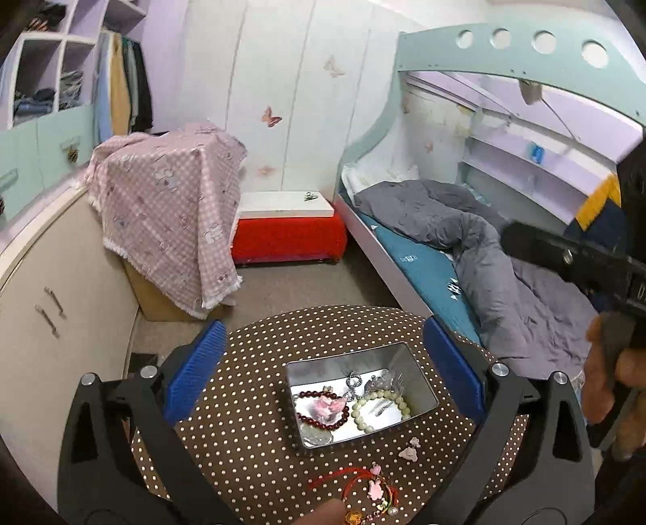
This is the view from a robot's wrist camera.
Q1. The point at (x=298, y=463) or the table seen at (x=250, y=424), farther from camera?
A1. the table seen at (x=250, y=424)

Q2. The point at (x=335, y=380) or the point at (x=464, y=266), farther from camera?
A2. the point at (x=464, y=266)

Q3. The point at (x=428, y=327) or the point at (x=419, y=53), farther from camera?
A3. the point at (x=419, y=53)

Q4. The point at (x=309, y=89) or the point at (x=265, y=446), farther from camera?
A4. the point at (x=309, y=89)

